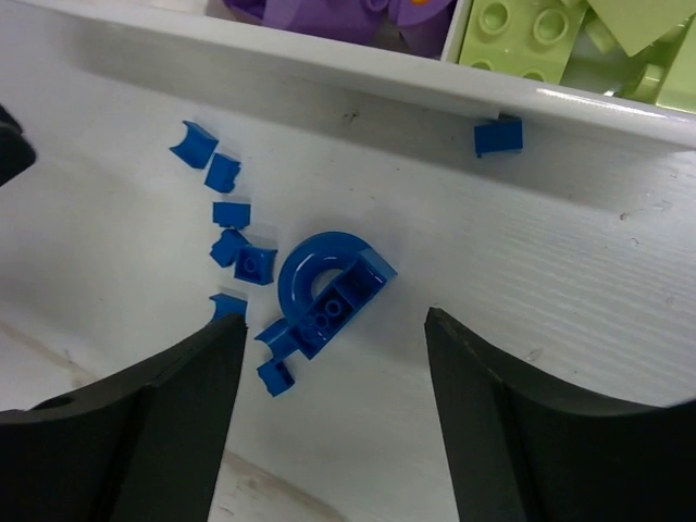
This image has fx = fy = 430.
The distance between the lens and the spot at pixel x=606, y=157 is 0.151 m.
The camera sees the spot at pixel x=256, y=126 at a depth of 0.192 m.
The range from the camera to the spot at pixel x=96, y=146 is 0.222 m.
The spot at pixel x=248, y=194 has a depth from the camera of 0.197 m.
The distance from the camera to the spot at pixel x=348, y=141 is 0.179 m.
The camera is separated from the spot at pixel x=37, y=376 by 0.257 m.
